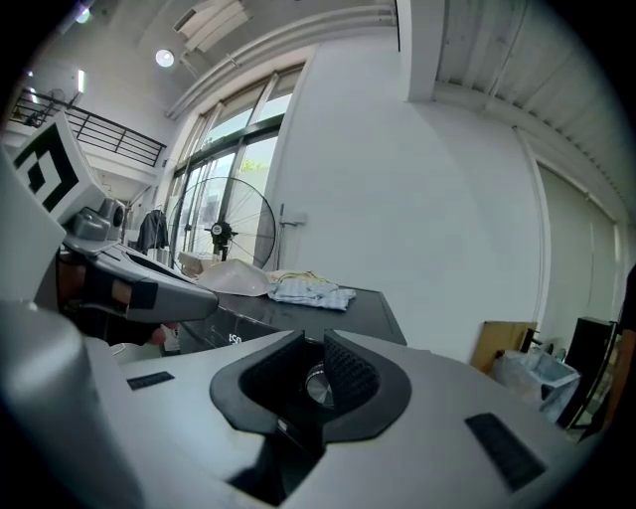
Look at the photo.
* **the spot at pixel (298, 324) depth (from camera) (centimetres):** 24
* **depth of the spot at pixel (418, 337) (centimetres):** 76
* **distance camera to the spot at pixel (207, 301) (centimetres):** 11
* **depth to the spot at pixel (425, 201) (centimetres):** 78
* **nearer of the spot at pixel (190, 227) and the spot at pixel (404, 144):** spot at pixel (404, 144)
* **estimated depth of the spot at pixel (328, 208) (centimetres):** 98
